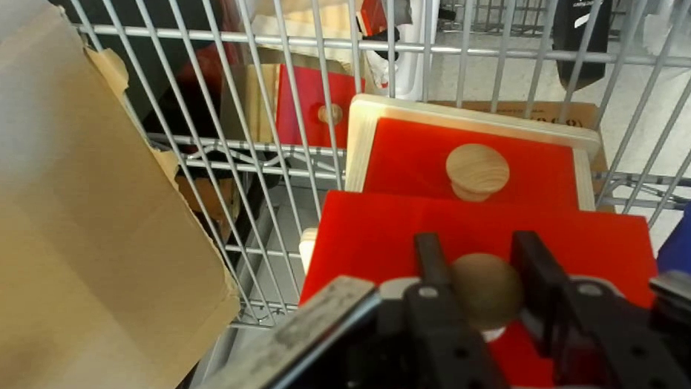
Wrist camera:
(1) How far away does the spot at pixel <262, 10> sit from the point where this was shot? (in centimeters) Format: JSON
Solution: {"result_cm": 72.6}
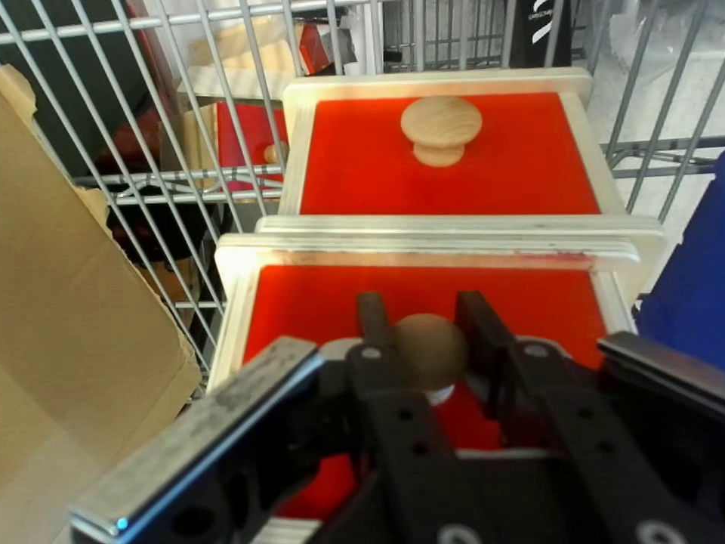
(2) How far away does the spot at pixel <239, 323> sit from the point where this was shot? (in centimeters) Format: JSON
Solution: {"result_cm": 19.8}
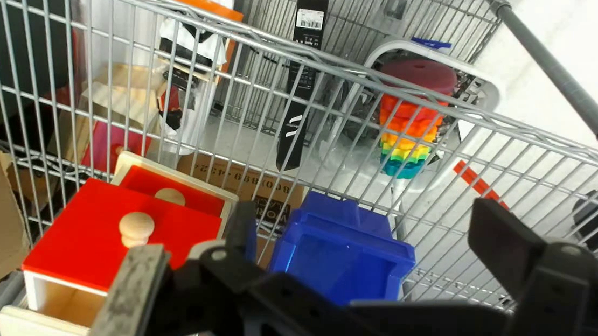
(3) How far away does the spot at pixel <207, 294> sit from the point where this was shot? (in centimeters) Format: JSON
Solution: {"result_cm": 11.1}
